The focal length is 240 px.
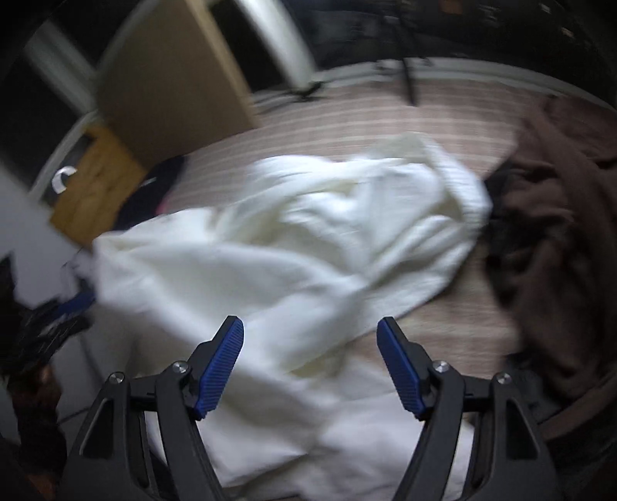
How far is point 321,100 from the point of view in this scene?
420 mm

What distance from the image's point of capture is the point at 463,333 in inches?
6.65

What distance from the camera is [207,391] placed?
2.64 inches

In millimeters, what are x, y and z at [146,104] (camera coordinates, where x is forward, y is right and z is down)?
(429, -442, -410)

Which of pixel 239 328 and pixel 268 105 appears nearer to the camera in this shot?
pixel 239 328

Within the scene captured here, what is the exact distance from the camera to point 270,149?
399 mm

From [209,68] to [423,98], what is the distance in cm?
41.8

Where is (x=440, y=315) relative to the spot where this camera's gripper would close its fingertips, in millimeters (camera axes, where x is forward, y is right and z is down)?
(55, 115, 16)

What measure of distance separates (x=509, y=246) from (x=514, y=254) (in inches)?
0.40

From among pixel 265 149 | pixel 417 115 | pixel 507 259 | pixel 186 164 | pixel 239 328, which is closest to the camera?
pixel 239 328

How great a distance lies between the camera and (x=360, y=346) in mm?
202

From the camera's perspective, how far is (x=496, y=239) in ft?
0.586

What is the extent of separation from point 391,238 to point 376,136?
0.190 m

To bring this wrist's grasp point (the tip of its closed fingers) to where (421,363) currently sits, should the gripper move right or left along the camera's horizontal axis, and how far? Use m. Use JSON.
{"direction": "right", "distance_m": 0.039}

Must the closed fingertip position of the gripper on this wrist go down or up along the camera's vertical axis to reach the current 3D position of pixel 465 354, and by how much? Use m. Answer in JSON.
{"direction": "down", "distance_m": 0.048}

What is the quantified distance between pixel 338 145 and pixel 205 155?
0.361 metres

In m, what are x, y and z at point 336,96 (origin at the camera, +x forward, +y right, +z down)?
(0.406, 0.053, -0.326)

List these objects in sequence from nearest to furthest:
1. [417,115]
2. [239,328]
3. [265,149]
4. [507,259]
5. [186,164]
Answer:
[239,328]
[507,259]
[417,115]
[265,149]
[186,164]

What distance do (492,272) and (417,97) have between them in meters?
0.331

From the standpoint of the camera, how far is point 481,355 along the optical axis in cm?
15.3

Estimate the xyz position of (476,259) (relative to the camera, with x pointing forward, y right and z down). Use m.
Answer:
(0.189, 0.159, 0.003)

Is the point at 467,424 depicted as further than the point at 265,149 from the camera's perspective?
No

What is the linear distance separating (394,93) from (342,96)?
10.8 centimetres

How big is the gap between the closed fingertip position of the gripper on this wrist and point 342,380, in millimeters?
101

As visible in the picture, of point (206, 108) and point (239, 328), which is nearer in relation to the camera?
point (239, 328)

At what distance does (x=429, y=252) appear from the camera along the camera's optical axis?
0.672 ft

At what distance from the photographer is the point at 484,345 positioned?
6.12 inches
